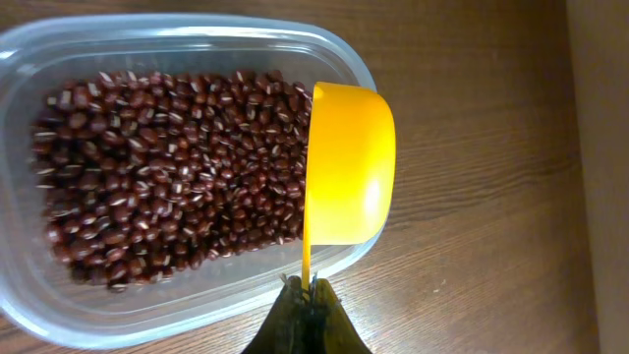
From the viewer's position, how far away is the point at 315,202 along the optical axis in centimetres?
9.8

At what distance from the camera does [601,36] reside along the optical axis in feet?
1.232

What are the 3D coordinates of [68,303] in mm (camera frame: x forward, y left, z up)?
(110, 85, -44)

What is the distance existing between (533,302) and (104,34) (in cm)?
43.6

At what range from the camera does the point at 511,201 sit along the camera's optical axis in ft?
1.091

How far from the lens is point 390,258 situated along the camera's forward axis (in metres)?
0.258

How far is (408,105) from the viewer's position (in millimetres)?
270

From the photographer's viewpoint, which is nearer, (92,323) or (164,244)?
(92,323)

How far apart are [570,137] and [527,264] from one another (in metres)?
0.173

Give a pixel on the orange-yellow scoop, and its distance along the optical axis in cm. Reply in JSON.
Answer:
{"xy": [350, 161], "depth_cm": 9.7}

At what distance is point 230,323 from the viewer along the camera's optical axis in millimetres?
200

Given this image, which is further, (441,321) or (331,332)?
(441,321)

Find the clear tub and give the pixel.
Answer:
[59,294]

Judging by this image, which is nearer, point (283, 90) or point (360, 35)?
point (283, 90)

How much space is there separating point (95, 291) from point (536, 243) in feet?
1.329

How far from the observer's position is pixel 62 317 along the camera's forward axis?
0.103m

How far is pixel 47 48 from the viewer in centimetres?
10.3

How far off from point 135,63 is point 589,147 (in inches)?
19.63

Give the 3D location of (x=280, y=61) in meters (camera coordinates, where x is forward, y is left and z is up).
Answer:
(0.157, 0.015, 0.057)
